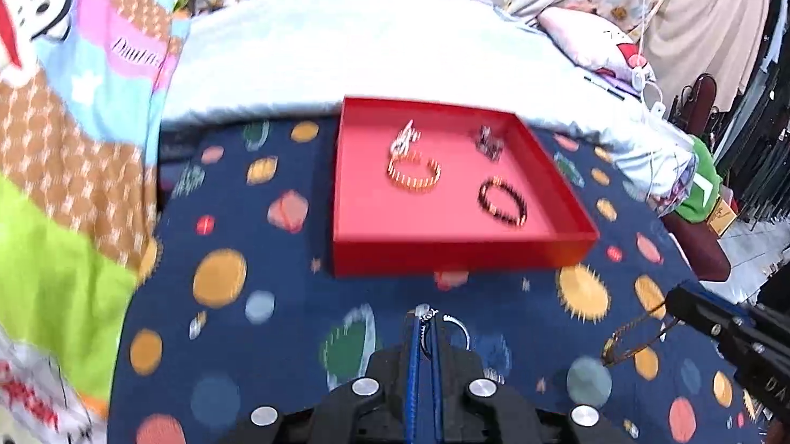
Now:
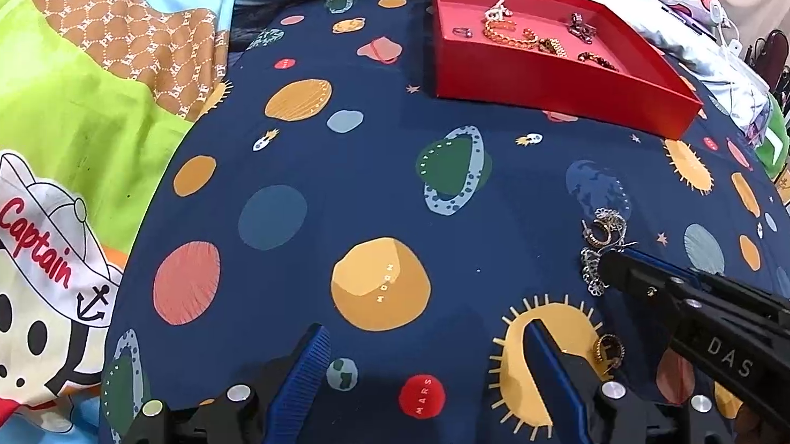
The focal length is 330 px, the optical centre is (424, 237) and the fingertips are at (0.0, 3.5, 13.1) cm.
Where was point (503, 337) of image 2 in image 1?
out of view
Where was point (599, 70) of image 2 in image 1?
[487, 237]
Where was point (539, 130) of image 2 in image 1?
[428, 301]
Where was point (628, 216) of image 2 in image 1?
[508, 374]
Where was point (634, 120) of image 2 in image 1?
[527, 263]
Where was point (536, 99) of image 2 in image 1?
[426, 268]
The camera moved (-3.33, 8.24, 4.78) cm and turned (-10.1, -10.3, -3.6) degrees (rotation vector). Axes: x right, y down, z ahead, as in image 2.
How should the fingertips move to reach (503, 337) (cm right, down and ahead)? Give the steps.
In image 1: out of view, so can't triangulate
Depth ≈ 14.4 cm
Right of the camera ≈ 3.6 cm
Down from the camera ≈ 4.6 cm
Offset = (right, down, depth) − fingertips = (3.6, 4.6, 14.4) − (0.0, 3.5, 13.1) = (3.6, 1.1, 1.3) cm
Would closing now pinch that exact spot? maybe
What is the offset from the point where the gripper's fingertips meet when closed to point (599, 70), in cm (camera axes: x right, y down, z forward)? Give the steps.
In image 1: (487, 237)
Lens distortion: too large to triangulate
Depth ≈ 19.0 cm
Right of the camera ≈ 12.5 cm
Down from the camera ≈ -12.0 cm
Offset = (right, down, depth) − fingertips = (12.5, -12.0, 19.0) − (0.0, 3.5, 13.1) = (12.5, -15.5, 5.9) cm
Would closing now pinch that exact spot? no
